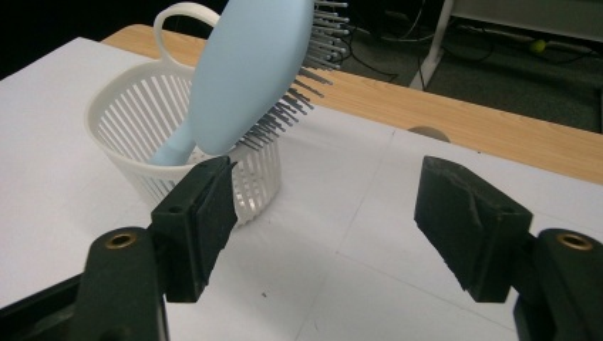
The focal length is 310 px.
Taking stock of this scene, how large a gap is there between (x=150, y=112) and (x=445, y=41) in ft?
5.89

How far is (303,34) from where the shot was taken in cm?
11.8

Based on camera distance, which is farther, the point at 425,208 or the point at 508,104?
the point at 508,104

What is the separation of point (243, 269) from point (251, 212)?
43 millimetres

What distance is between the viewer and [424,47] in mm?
1614

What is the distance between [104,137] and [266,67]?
0.541ft

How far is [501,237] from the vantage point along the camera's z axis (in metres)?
0.07

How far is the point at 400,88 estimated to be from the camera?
39.1cm

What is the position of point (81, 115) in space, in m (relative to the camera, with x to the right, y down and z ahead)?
(-0.260, -0.065, 0.364)

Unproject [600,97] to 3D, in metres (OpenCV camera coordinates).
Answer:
(1.292, -0.315, 1.327)

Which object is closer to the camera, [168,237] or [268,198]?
[168,237]

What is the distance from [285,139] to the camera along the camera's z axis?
0.32 metres

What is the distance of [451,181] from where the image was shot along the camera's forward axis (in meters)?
0.09

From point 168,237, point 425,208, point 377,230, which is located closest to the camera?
point 168,237

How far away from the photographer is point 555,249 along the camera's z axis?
0.200 ft

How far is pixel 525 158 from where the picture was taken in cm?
30.9

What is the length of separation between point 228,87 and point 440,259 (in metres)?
0.19
